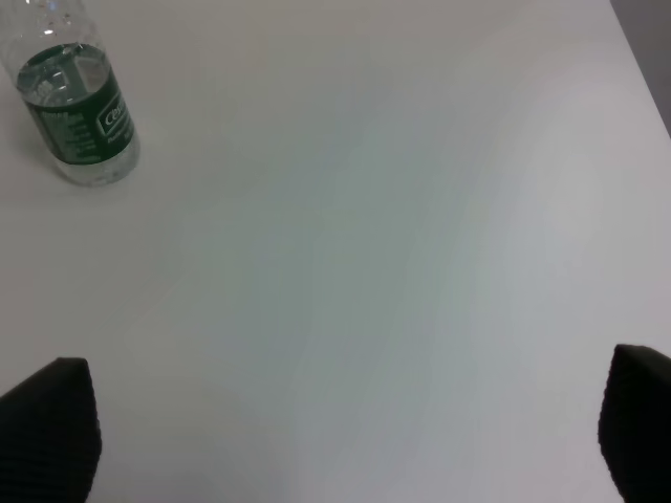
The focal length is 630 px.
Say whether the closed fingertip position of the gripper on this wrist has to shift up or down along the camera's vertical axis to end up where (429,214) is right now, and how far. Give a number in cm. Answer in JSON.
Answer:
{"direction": "up", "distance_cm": 5.9}

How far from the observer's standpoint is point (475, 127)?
48.3 centimetres

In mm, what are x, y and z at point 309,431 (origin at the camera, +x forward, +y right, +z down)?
(343, -12, 95)

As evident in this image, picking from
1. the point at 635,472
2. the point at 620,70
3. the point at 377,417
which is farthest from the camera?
the point at 620,70

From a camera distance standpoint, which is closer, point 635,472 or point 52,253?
point 635,472

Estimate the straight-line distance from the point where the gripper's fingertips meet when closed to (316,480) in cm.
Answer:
22.5

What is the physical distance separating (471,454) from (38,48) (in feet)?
1.088

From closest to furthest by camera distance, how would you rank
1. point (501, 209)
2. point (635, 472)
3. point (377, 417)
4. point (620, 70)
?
1. point (635, 472)
2. point (377, 417)
3. point (501, 209)
4. point (620, 70)

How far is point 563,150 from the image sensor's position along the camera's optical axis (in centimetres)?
46.9

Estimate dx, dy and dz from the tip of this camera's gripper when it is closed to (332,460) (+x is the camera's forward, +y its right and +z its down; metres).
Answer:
(0.214, -0.005, 0.077)

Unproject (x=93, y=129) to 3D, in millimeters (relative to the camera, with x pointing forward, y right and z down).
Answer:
(405, -152, -80)

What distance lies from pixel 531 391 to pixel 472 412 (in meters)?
0.037

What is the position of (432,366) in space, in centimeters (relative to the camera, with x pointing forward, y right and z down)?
(36.6, 5.8, 6.4)

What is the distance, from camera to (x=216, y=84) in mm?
508

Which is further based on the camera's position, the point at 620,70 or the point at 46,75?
the point at 620,70

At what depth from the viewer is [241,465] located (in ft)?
1.087

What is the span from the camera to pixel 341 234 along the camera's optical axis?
42.2cm

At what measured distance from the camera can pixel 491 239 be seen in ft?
1.379

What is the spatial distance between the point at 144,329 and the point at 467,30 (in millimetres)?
374

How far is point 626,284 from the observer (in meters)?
0.401

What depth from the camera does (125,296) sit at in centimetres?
39.1

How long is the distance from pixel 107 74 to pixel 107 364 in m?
0.178

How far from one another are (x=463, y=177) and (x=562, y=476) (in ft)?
0.692

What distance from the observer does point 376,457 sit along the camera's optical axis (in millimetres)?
335

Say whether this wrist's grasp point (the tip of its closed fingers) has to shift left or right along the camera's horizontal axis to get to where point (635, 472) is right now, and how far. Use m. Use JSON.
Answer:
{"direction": "right", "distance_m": 0.048}

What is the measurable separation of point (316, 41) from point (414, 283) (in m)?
0.254
